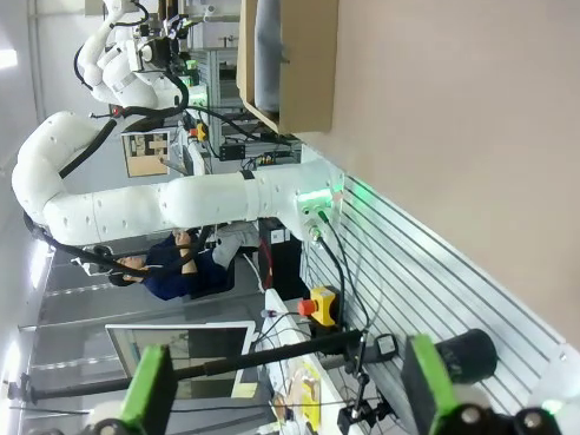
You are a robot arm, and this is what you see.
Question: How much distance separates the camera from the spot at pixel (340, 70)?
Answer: Estimated at 0.59 m.

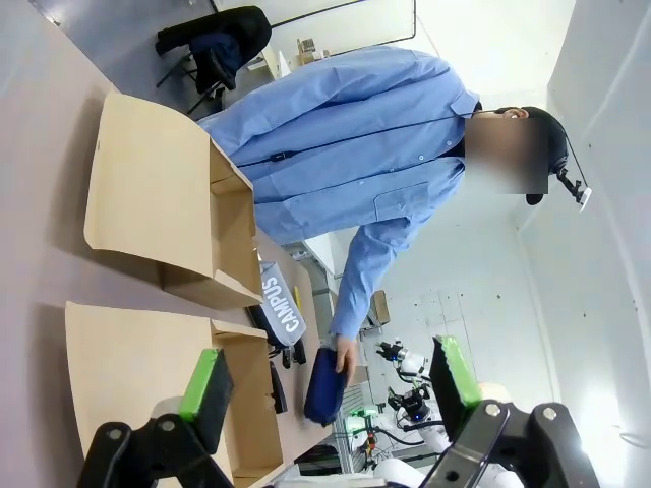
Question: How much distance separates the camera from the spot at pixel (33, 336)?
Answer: Estimated at 0.26 m.

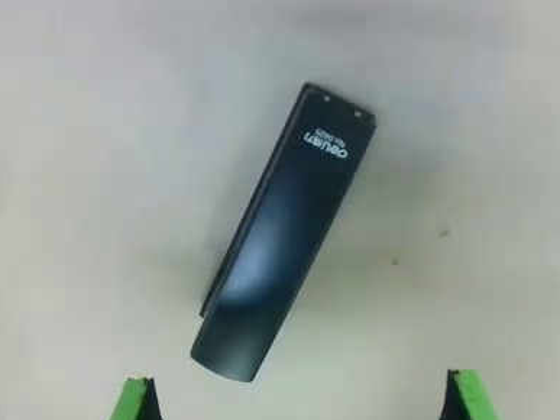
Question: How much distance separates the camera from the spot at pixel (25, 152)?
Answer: Estimated at 0.23 m.

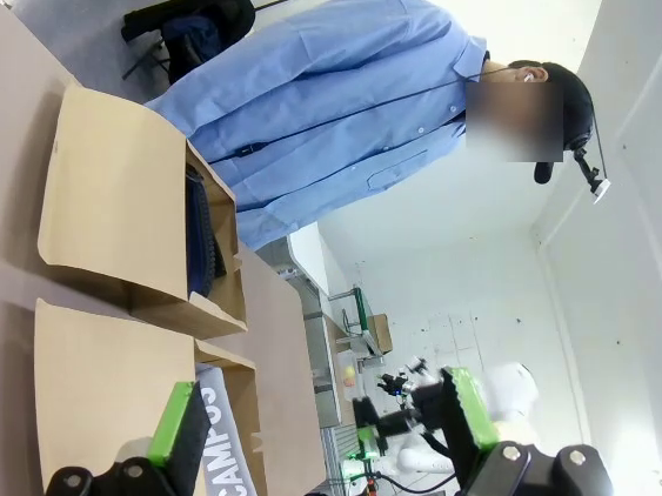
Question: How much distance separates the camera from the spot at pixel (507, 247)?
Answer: Estimated at 4.15 m.

